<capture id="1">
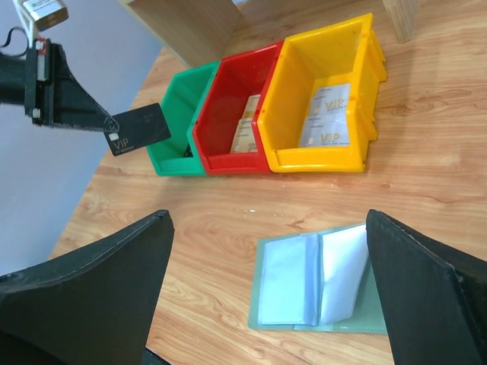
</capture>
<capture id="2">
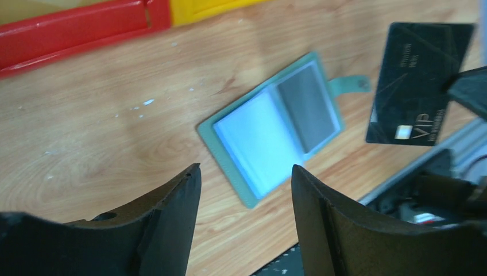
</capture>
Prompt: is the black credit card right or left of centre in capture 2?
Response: right

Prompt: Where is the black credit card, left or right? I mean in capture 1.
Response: left

